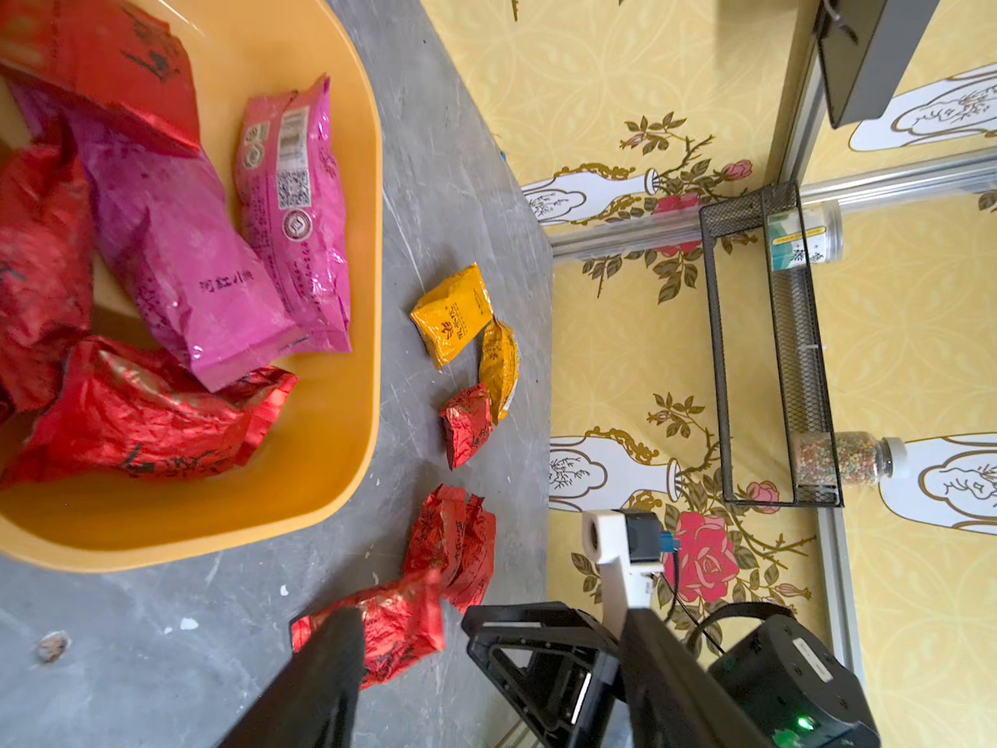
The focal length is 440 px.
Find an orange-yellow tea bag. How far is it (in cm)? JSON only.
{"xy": [453, 310], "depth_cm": 41.0}
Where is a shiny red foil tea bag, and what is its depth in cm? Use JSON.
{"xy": [466, 412], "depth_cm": 42.1}
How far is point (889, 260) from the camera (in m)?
0.683
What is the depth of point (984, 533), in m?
0.572
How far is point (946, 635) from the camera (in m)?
0.566
